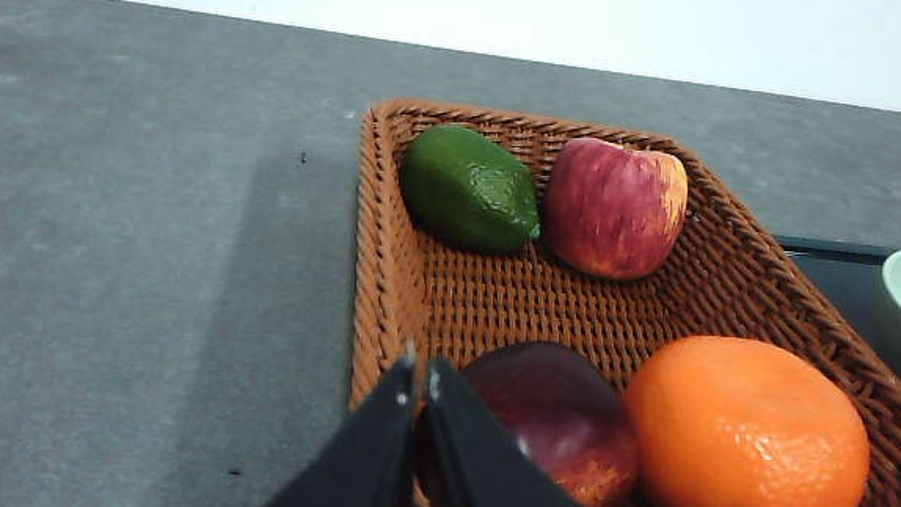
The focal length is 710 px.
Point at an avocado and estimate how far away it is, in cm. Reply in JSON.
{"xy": [470, 187], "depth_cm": 35.7}
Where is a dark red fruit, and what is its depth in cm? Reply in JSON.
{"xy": [556, 421], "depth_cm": 20.7}
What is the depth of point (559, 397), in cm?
21.3
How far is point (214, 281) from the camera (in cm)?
34.3
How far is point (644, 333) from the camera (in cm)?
34.8
